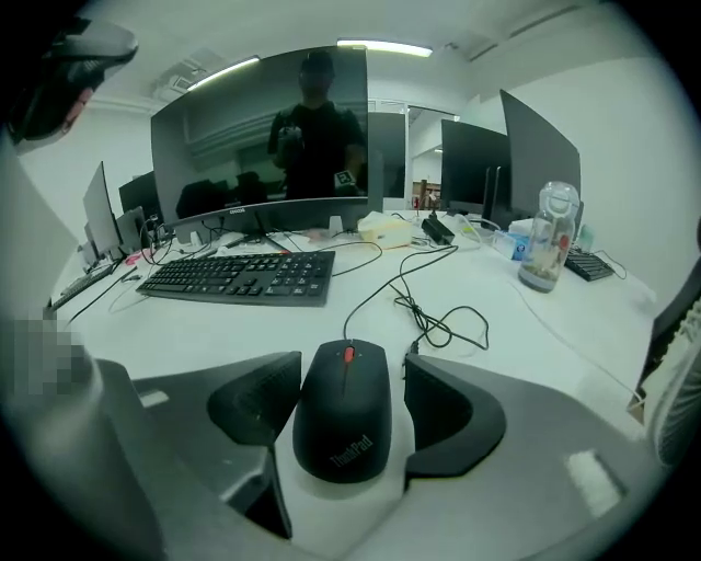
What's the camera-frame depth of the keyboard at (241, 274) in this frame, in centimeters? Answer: 22.9 cm
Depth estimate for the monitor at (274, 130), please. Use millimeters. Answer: 257 mm
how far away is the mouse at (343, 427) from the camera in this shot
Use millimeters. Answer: 58 mm
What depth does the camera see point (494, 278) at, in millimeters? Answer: 249 mm
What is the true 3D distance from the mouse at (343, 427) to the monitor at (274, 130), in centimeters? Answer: 44.6 cm
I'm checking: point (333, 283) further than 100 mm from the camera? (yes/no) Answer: Yes
